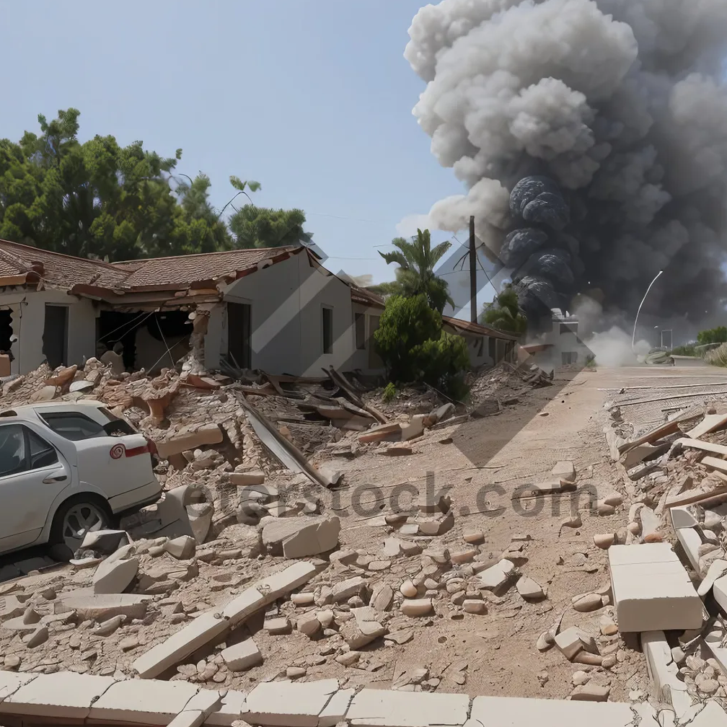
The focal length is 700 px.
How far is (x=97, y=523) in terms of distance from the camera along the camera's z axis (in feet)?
24.1

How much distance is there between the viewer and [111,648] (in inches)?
197

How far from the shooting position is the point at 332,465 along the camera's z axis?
41.1ft

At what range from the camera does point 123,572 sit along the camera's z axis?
575 cm

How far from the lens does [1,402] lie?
46.3ft

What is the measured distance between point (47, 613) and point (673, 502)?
5265 millimetres

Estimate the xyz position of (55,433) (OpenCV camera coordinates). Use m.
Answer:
(-3.17, 0.72, 7.37)

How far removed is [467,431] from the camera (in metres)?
13.7

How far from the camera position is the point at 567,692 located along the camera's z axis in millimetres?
4026

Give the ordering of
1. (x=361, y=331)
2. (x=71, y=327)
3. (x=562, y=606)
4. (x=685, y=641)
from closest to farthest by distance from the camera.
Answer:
(x=685, y=641) < (x=562, y=606) < (x=71, y=327) < (x=361, y=331)

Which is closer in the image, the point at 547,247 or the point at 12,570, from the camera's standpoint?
the point at 12,570

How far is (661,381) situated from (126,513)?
16.3 metres

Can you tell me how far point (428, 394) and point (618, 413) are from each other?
292 inches

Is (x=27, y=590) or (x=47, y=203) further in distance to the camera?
(x=47, y=203)

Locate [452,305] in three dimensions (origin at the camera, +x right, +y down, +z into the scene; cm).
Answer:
(425, -276, 3340)

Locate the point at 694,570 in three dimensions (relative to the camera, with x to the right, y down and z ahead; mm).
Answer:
(2321, 1450, 4883)

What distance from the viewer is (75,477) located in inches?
284

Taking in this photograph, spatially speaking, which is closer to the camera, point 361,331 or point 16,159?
point 361,331

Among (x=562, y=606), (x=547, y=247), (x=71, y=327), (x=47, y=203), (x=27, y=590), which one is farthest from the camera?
(x=547, y=247)

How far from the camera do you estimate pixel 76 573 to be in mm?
6484

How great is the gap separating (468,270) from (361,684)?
44219 millimetres

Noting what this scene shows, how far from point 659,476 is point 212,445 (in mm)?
7251

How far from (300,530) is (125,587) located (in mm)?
1512
